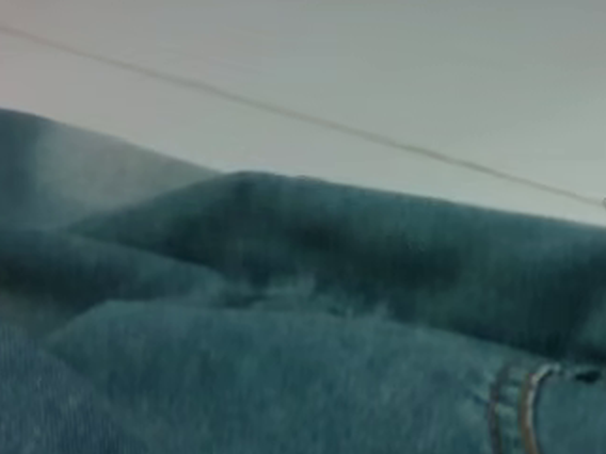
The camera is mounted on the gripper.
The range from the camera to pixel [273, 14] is 695 mm.
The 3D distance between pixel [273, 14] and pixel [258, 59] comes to 92 mm.
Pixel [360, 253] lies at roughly 329 mm from the camera.
